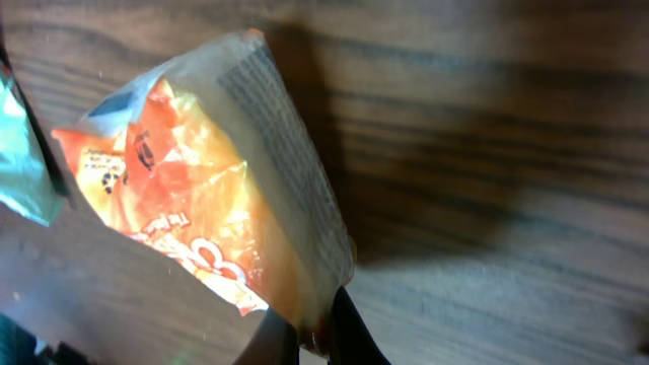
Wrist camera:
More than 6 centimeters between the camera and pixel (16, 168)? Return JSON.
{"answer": true}
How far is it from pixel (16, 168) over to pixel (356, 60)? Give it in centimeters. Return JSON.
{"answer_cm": 16.5}
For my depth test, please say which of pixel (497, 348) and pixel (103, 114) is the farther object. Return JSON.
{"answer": "pixel (497, 348)"}
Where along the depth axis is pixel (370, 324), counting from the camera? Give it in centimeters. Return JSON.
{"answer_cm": 11.3}
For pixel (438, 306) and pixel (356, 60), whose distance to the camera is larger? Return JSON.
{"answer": "pixel (438, 306)"}
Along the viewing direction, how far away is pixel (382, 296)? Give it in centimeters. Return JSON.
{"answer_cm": 10.3}
